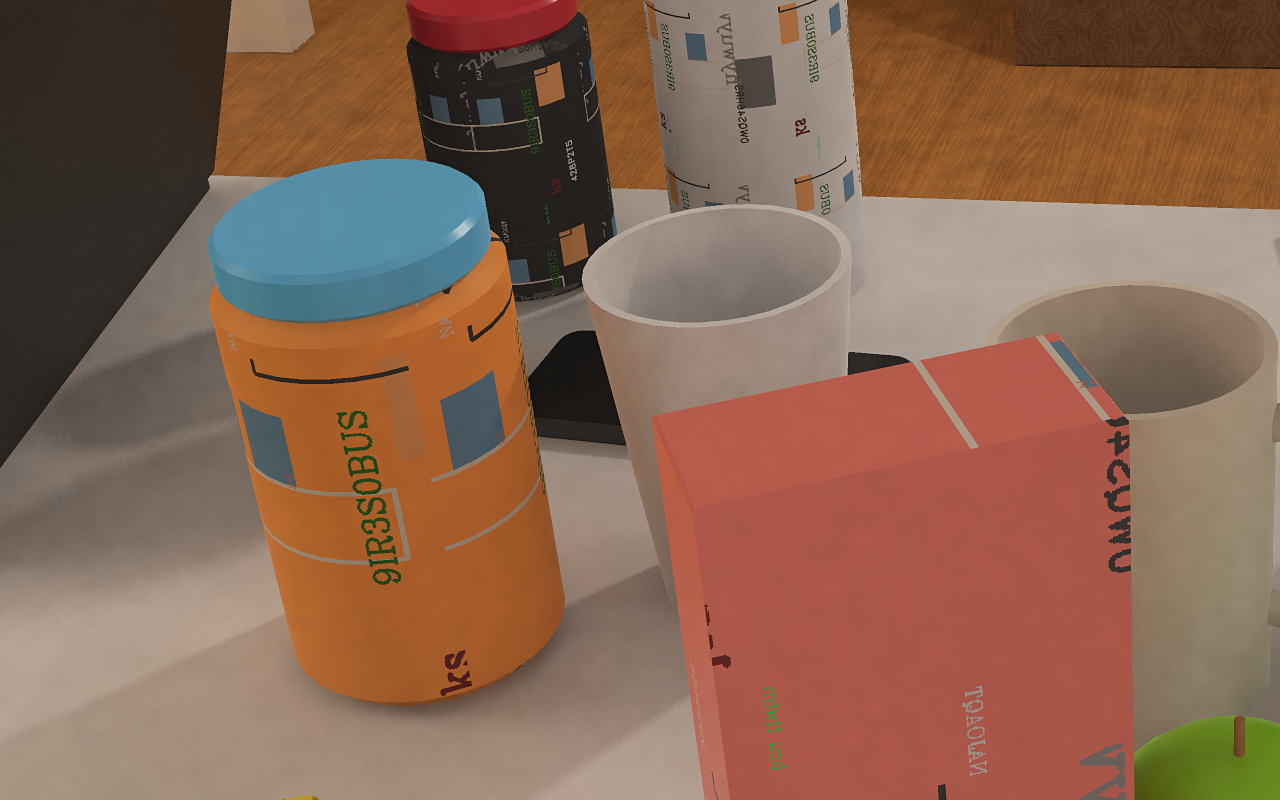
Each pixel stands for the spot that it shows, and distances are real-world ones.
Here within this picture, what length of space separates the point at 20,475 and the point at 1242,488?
0.46m

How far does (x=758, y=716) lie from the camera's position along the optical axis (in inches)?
17.85

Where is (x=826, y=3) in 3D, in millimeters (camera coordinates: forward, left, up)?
(803, -68, 145)

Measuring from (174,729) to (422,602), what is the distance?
94mm

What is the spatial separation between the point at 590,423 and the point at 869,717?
0.34m

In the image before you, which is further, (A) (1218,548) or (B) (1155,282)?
(B) (1155,282)

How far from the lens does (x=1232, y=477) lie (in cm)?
57.1

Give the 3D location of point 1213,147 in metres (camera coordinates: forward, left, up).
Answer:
(2.699, -0.705, 0.310)

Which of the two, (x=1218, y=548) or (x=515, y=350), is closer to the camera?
(x=1218, y=548)

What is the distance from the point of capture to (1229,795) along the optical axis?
50.0cm

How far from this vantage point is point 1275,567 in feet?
2.21

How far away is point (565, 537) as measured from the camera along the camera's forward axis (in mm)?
738

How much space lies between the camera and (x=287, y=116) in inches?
124.95

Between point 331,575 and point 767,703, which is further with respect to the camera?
point 331,575

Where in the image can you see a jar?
[518, 127]

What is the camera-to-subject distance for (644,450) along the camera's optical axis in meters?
0.65

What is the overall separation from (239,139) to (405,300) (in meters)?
2.59

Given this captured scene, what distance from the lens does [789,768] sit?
0.46m
